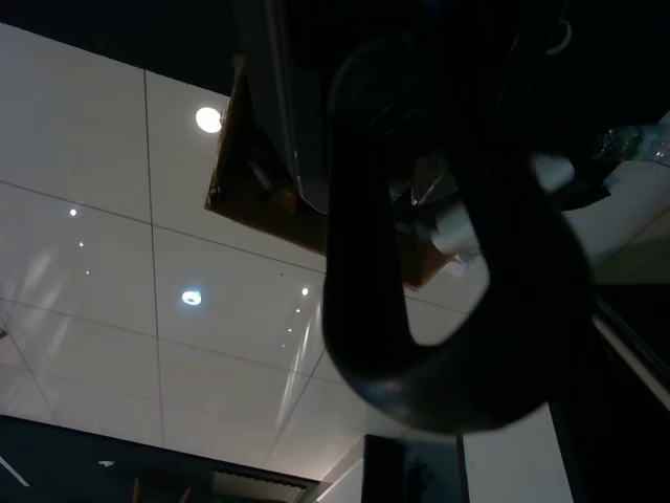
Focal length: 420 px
The image puts the point at <157, 148> at a depth of 79.6 cm.
The image puts the point at <105, 203> at a depth of 90.2 cm.
The image puts the point at <407, 422> at a depth of 6.1 cm.
The image puts the point at <278, 233> at a depth of 69.3 cm.
The image puts the point at <626, 127> at a depth of 66.0 cm.
The image puts the point at <126, 209> at a depth of 90.9 cm.
The estimated depth of the point at <222, 150> from the camera is 58.5 cm.
The direct distance between the point at <278, 233> and the point at <105, 203> works out to 47.1 cm.
